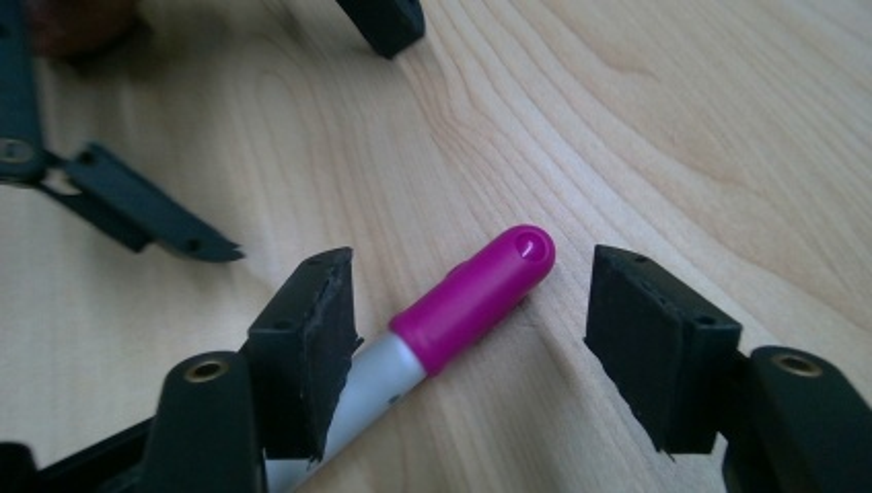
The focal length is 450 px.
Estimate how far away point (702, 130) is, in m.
0.148
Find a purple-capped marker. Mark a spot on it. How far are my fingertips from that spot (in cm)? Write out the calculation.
Where the fingertips would meet: at (470, 272), depth ~ 11.2 cm
Purple-capped marker: at (488, 282), depth ~ 10.7 cm
Ahead = object depth - fingertip depth = 10.7 - 11.2 = -0.5 cm
Right of the fingertips ~ 0.4 cm
Down from the fingertips ~ 0.2 cm
Total distance = sqrt(ahead**2 + right**2 + down**2) = sqrt((-0.5)**2 + 0.4**2 + 0.2**2) = 0.7 cm
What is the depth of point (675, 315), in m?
0.067
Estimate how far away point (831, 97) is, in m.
0.155
